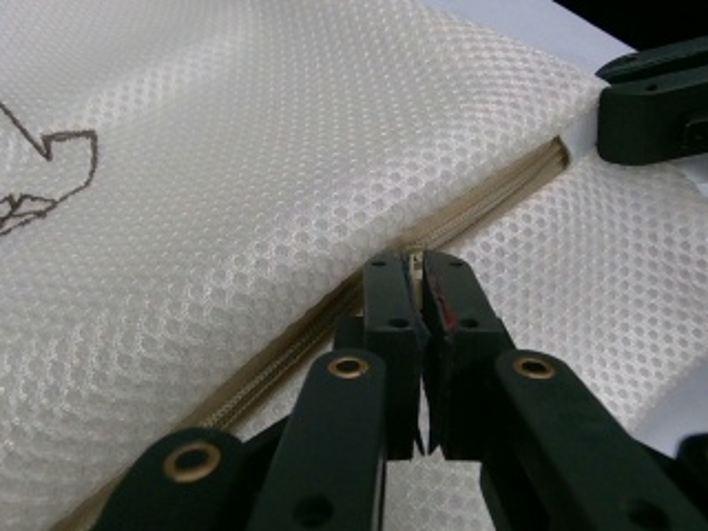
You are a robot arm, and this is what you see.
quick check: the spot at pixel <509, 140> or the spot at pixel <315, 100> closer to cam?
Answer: the spot at pixel <509, 140>
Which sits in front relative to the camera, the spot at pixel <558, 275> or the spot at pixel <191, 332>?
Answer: the spot at pixel <191, 332>
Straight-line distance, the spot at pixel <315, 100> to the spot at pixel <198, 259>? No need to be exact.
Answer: 8 centimeters
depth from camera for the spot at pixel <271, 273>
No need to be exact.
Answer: 9 centimeters
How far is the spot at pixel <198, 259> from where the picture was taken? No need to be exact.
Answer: 13 centimeters
